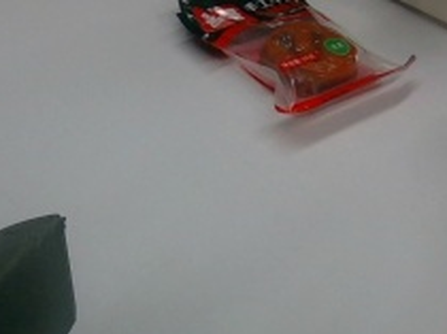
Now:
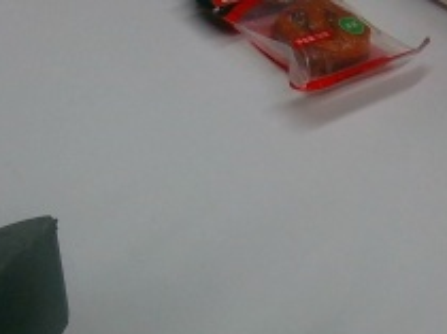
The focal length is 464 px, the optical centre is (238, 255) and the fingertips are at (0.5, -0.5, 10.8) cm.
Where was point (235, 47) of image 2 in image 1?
[225, 71]
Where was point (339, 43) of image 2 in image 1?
[325, 65]
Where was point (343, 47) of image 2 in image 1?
[329, 69]
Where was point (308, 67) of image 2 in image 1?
[294, 90]
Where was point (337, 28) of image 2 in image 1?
[323, 50]
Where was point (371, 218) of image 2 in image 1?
[359, 233]
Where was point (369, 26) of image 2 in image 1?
[355, 46]
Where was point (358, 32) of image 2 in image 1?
[344, 53]
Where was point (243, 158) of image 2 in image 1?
[232, 179]
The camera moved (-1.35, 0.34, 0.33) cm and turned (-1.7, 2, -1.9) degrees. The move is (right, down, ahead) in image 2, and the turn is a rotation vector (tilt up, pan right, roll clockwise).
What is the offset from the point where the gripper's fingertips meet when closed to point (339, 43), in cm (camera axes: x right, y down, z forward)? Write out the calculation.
Match in image 1: (325, 65)
Lens distortion: small
With the camera's turn undone = (325, 65) rotated by (1.7, -2, 1.9) degrees = (316, 53)
Shift in x = 316 - 339 = -23 px
Pixels from centre = 316 - 238 = 78 px
Depth = (focal length × move right - pixels from centre × move ahead) / shift = (464 × (-1.35) - 78 × 0.33) / (-23) = (-626.4 - 25.74) / (-23) = -652.14 / (-23) = 28.4 cm
Right of the camera ≈ 6.2 cm
Down from the camera ≈ -13.1 cm
From the fingertips = (right, down, depth) - fingertips = (6.2, -13.1, 28.4) - (0.5, -0.5, 10.8) = (5.7, -12.6, 17.6) cm
Between the fingers? no
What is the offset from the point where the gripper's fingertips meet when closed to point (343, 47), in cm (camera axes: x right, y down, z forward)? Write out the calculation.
Match in image 1: (329, 69)
Lens distortion: small
With the camera's turn undone = (329, 69) rotated by (1.7, -2, 1.9) degrees = (320, 57)
Shift in x = 320 - 343 = -23 px
Pixels from centre = 320 - 238 = 82 px
Depth = (focal length × move right - pixels from centre × move ahead) / shift = (464 × (-1.35) - 82 × 0.33) / (-23) = (-626.4 - 27.06) / (-23) = -653.46 / (-23) = 28.4 cm
Right of the camera = (x - centre x) × depth / focal length = (343 - 238) × 28.4 / 464 = 6.4 cm
Down from the camera = (y - centre y) × depth / focal length = (47 - 255) × 28.4 / 464 = -12.7 cm
From the fingertips = (right, down, depth) - fingertips = (6.4, -12.7, 28.4) - (0.5, -0.5, 10.8) = (5.9, -12.2, 17.6) cm
Between the fingers? no
